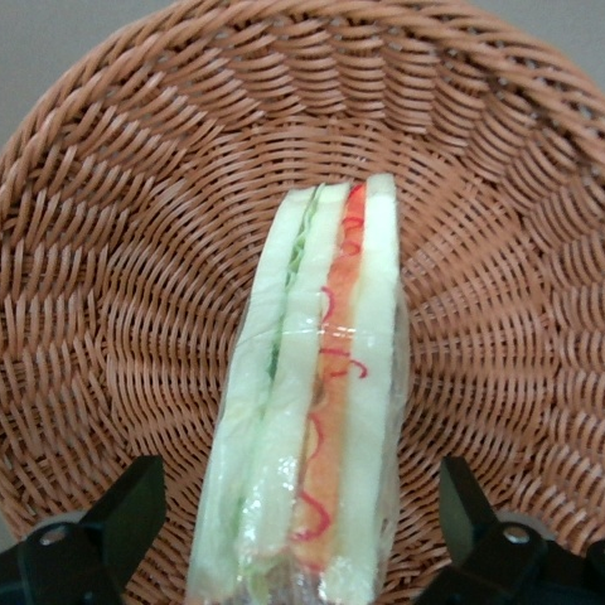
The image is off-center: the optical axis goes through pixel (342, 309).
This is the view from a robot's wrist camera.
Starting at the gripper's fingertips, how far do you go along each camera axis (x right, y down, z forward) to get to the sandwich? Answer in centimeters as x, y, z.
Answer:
(0.8, -3.2, -2.1)
